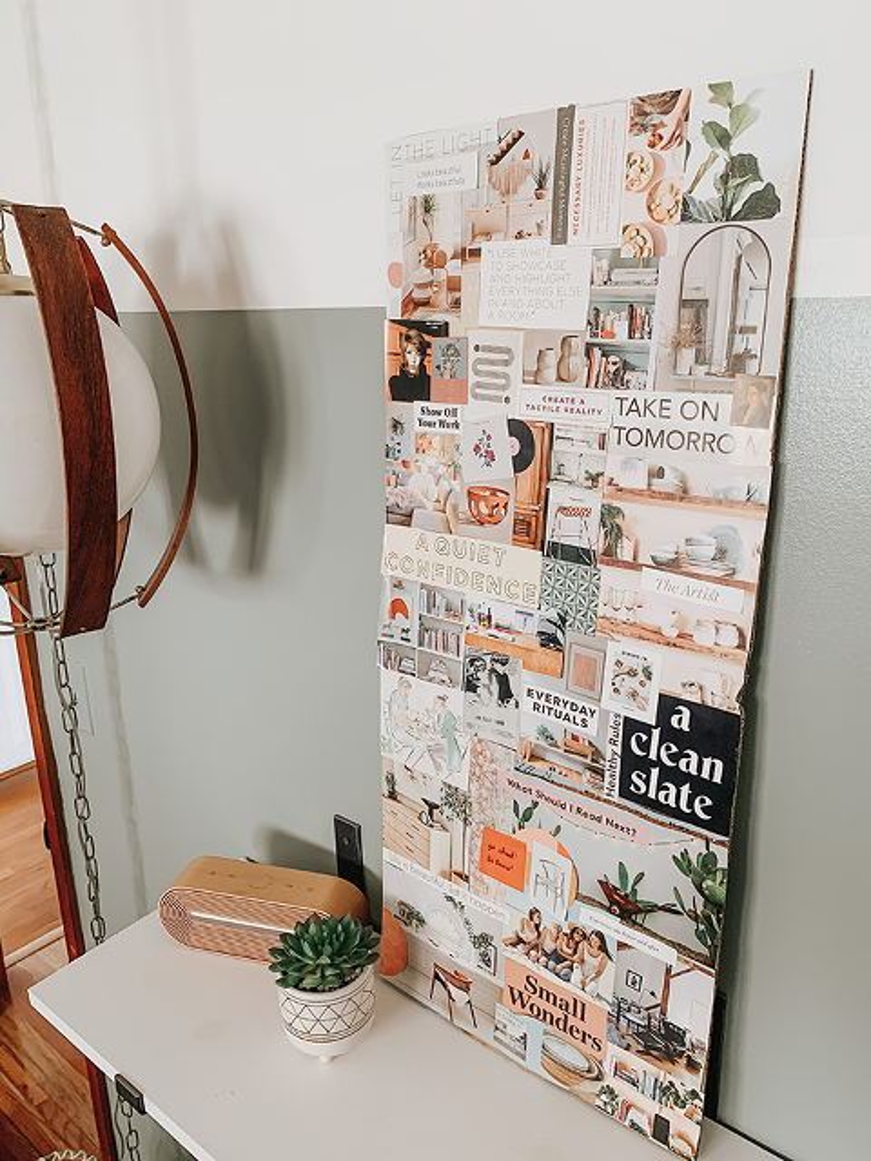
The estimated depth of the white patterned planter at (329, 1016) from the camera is 103 cm.
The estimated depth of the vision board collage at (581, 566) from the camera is 94 cm.
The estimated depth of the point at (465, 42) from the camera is 94 cm.
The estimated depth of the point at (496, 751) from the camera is 103 cm.
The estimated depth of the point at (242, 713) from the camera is 131 cm.
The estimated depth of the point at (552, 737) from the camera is 99 cm.
